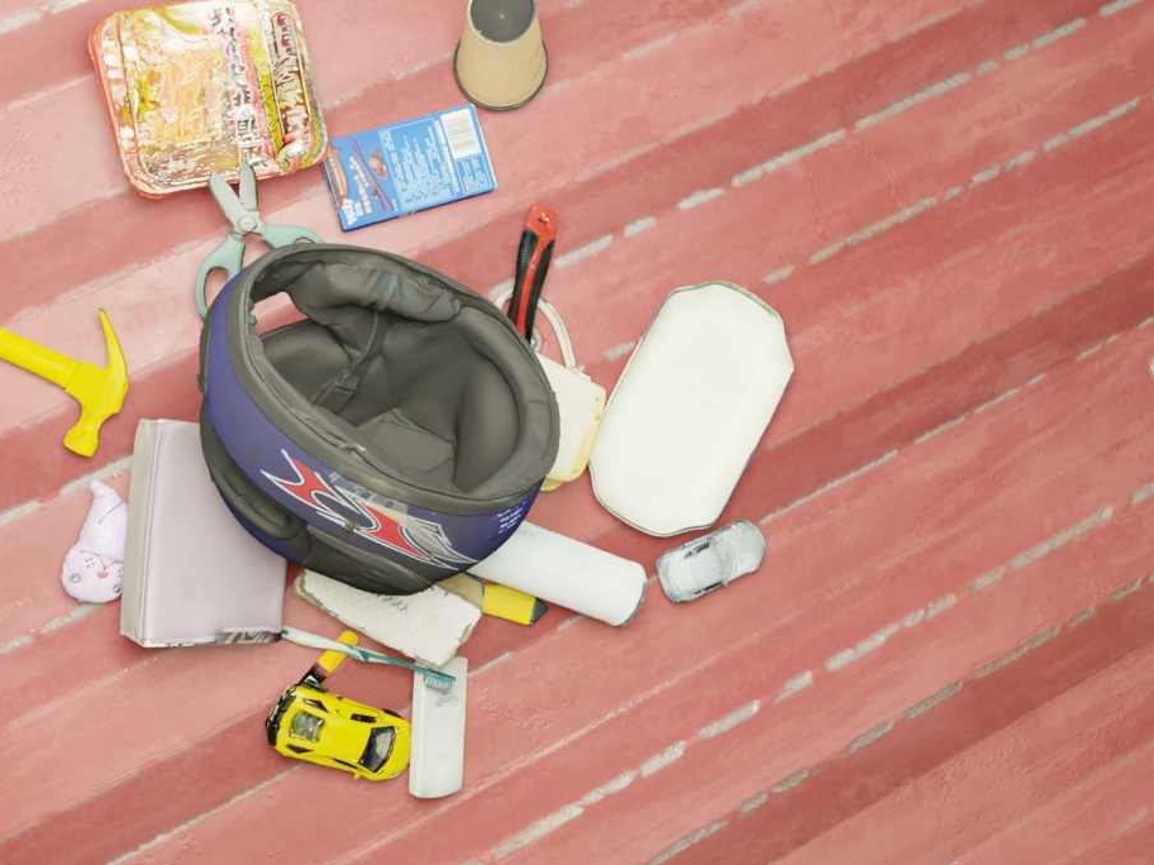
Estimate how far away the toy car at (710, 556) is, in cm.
118.4
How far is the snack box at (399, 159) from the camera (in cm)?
111.3
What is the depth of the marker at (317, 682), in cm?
111.4
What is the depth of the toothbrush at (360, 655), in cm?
109.9
